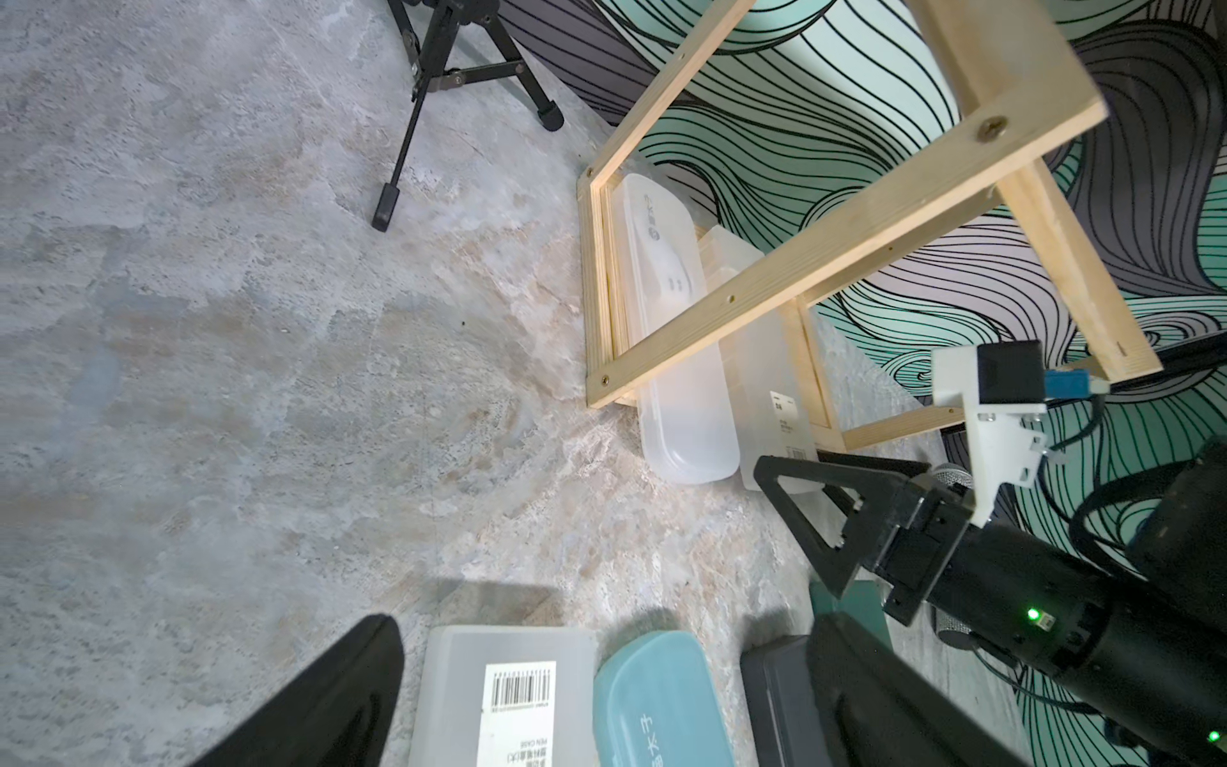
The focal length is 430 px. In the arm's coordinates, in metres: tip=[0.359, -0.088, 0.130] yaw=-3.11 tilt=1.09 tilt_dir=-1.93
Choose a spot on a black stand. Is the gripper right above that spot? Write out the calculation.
Black stand: pixel (424, 59)
Going straight down, the gripper lands at: (436, 636)
Offset right in the image ≈ -0.070 m
Offset up in the image ≈ 0.266 m
Image right, in the arm's axes = (cos(yaw), sin(yaw)) = (cos(-3.11), sin(-3.11)) = (-1.000, -0.032)
Image up, in the arm's axes = (-sin(yaw), cos(yaw)) = (0.032, -1.000)
Move = offset right * image right + offset up * image up = -0.070 * (-1.000, -0.032) + 0.266 * (0.032, -1.000) = (0.079, -0.264) m
Target = tip + move = (0.359, -0.088) + (0.079, -0.264) = (0.438, -0.352) m
Distance to move = sqrt(0.079^2 + (-0.264)^2) = 0.276 m
Lined up (within 0.02 m)? 0.276 >= 0.02, so no
